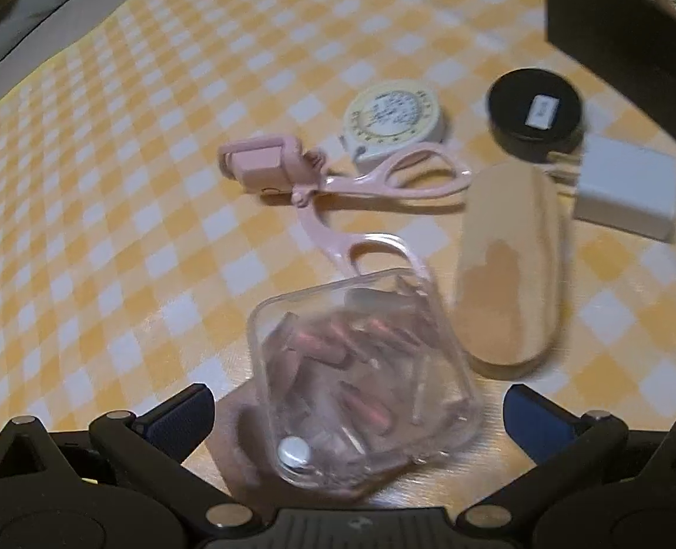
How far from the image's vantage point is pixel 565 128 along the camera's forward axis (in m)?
0.178

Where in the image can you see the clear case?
(360, 374)

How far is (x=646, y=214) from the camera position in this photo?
0.149m

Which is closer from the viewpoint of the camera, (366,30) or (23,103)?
(366,30)

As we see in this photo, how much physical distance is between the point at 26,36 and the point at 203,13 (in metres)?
0.527

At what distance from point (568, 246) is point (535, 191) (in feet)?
0.102

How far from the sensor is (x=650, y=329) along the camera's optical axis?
145mm

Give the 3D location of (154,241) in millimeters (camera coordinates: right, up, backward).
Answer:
(-109, 20, -245)

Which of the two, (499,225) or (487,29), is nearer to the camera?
(499,225)

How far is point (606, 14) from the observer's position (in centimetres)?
15.8

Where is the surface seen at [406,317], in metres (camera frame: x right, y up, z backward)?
(0.025, -0.016, -0.159)

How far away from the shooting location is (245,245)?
224 millimetres

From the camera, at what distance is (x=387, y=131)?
211mm

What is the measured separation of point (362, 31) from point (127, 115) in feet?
0.661

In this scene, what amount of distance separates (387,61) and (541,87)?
10.3cm

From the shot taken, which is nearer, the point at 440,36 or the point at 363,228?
the point at 363,228

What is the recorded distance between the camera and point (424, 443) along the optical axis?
13.9 centimetres

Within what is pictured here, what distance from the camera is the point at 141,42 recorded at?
0.374 m
